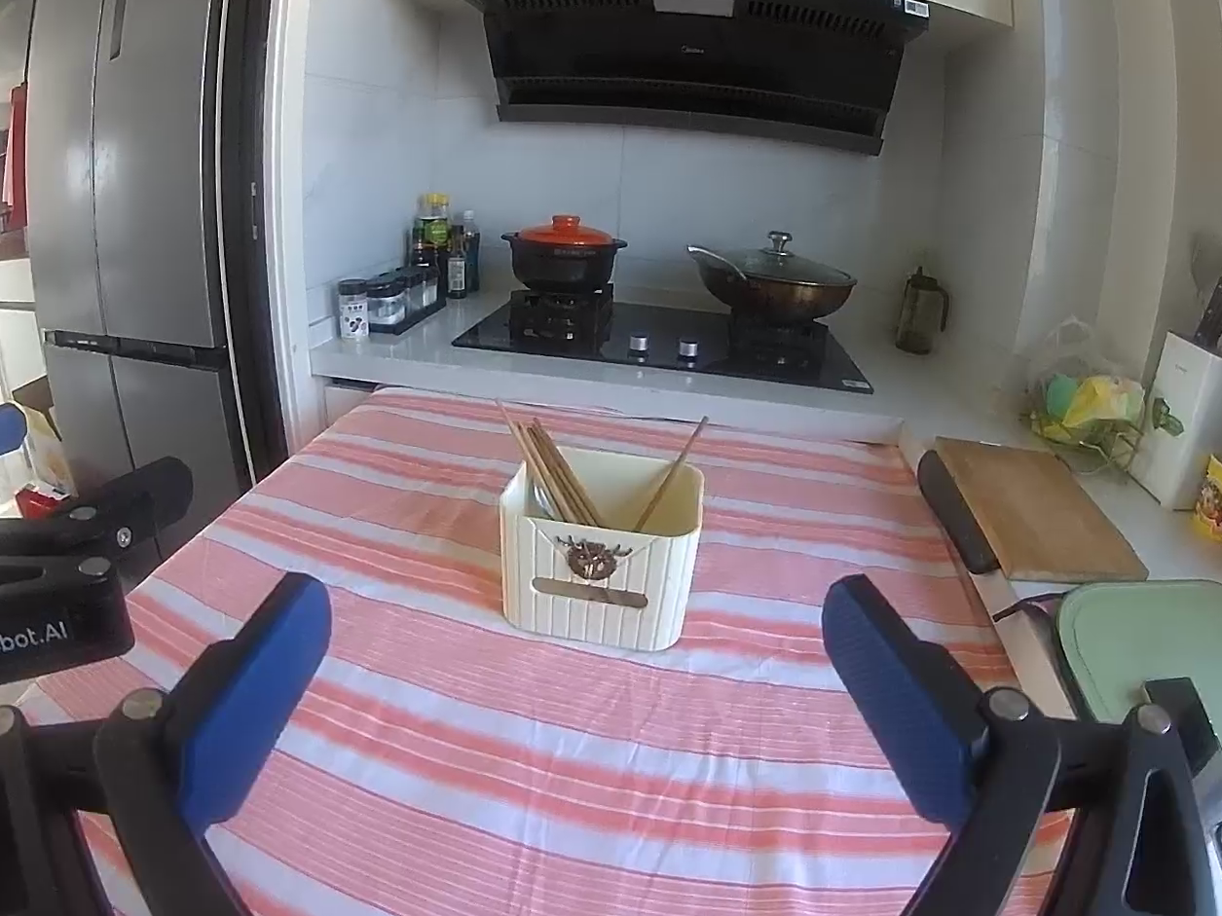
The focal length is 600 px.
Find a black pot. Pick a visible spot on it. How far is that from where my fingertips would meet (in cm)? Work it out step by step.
Where the fingertips would meet: at (578, 563), depth ~ 12.9 cm
Black pot: at (548, 268), depth ~ 113.2 cm
Forward = object depth - fingertip depth = 113.2 - 12.9 = 100.3 cm
Right of the fingertips ~ -5.0 cm
Down from the fingertips ~ -28.7 cm
Straight-line distance = sqrt(forward**2 + right**2 + down**2) = sqrt(100.3**2 + (-5.0)**2 + (-28.7)**2) = 104.4 cm
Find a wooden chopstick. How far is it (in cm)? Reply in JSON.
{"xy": [706, 417], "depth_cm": 89.3}
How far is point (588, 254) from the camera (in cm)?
111.9
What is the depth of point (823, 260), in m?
1.323
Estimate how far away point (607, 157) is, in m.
1.348
